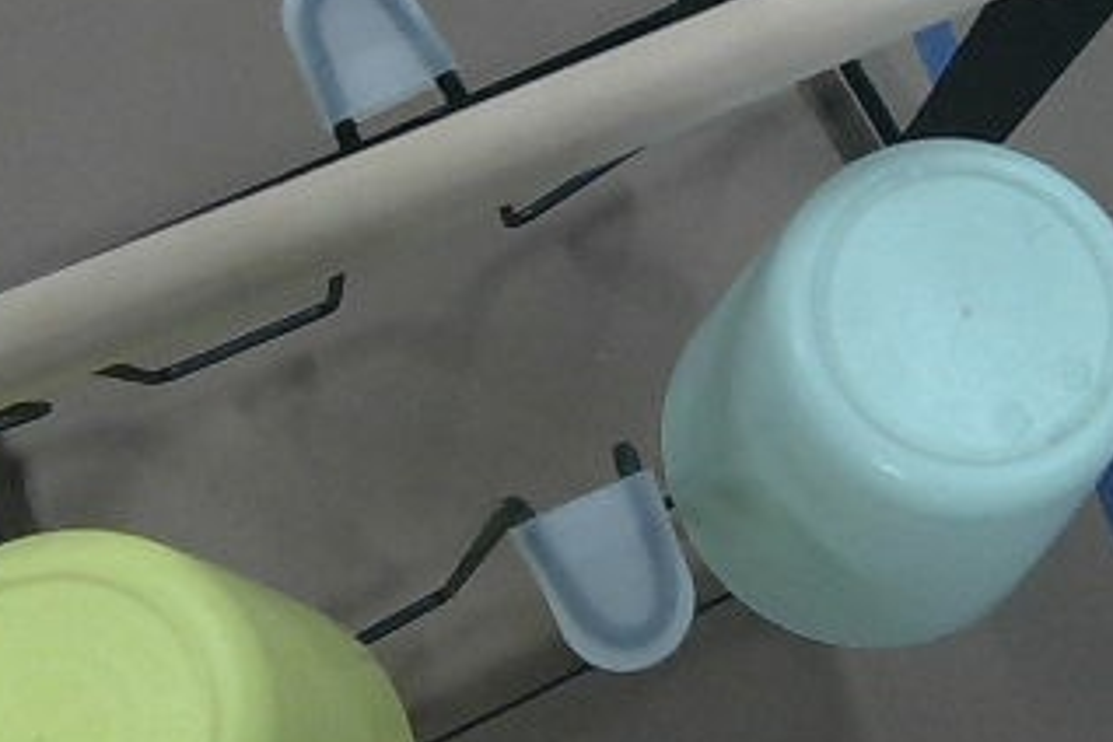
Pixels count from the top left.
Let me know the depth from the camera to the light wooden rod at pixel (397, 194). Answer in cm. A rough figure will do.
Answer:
Its depth is about 21 cm.
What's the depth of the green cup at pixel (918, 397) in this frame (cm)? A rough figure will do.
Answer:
Approximately 23 cm.
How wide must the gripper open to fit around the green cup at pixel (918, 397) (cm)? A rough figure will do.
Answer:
roughly 6 cm
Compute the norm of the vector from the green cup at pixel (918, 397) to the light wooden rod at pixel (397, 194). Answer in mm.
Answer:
It comes to 79 mm.
